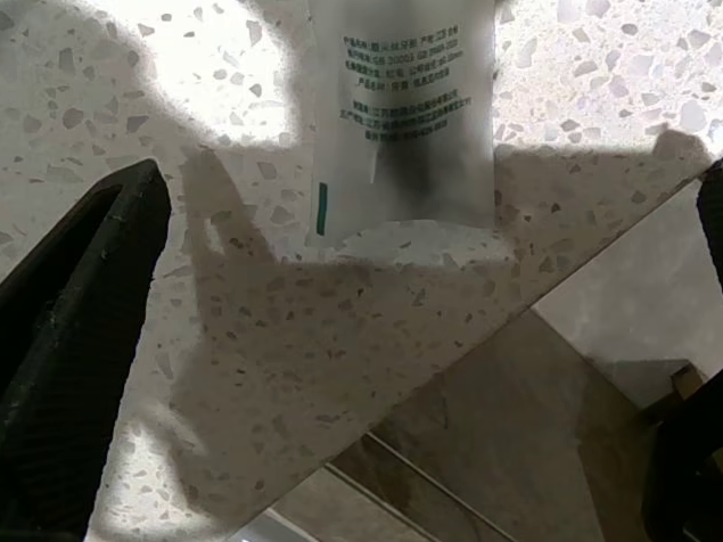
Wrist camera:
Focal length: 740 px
> Out of the toothbrush sleeve seen at (397, 39) and the spot at pixel (317, 196), which is closer in?
the toothbrush sleeve seen at (397, 39)
> Out of the spot at pixel (175, 506) and the spot at pixel (526, 348), which is closer in?
the spot at pixel (175, 506)
> Out of the spot at pixel (51, 310) and the spot at pixel (402, 224), which is closer in?
the spot at pixel (51, 310)
> Out of the spot at pixel (581, 517) and the spot at pixel (154, 360), which is closer in?
the spot at pixel (154, 360)
> What distance is there between the toothbrush sleeve seen at (397, 39) and the spot at pixel (317, 196)? A rough figure will do.
about 35 mm
> Work out how far the spot at pixel (51, 310) is from the spot at pixel (526, 348). A rough figure will do.
about 1022 mm
> Measure the straight-line distance from the spot at pixel (581, 517) to the spot at pixel (402, 224). A rough figure will do.
about 761 mm
